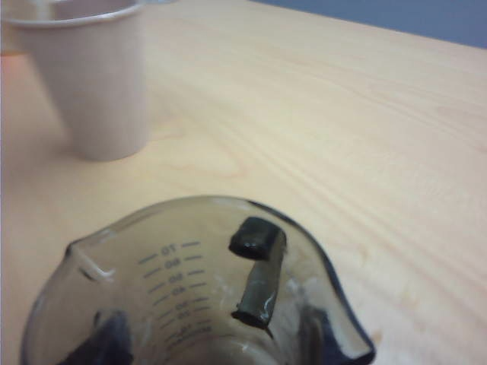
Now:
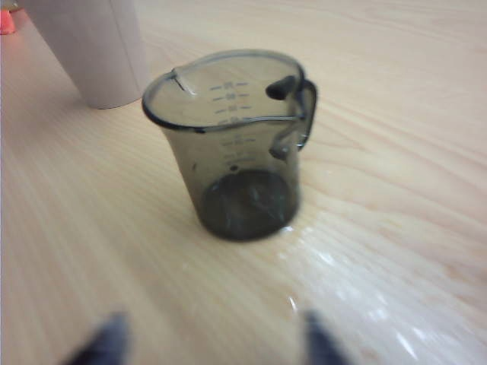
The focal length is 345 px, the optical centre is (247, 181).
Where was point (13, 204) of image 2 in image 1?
out of view
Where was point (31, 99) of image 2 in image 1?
[18, 139]
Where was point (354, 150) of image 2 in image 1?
[356, 253]
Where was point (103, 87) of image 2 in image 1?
[96, 141]
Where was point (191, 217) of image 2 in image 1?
hidden
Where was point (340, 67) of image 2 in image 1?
[343, 148]
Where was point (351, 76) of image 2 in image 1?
[354, 161]
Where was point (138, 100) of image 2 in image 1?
[131, 157]
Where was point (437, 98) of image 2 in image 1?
[443, 200]
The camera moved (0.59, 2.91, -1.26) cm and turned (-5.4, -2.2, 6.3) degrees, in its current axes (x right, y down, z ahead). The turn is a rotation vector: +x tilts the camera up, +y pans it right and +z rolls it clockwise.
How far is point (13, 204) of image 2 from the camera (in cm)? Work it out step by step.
Match in image 1: out of view, so can't triangulate
Depth ≈ 19.0 cm
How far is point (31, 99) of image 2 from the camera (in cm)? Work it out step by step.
Match in image 1: (18, 139)
Lens distortion: small
Without the rotation = (18, 139) rotated by (5.4, 2.2, -6.3) degrees = (29, 132)
Shift in y = 132 - 99 = 33 px
Pixels from centre = 132 - 181 = -49 px
Depth = (focal length * move down - pixels from centre * move ahead) / shift = (345 * 2.91 - (-49) * (-1.26)) / 33 = (1003.95 - 61.74) / 33 = 942.21 / 33 = 28.6 cm
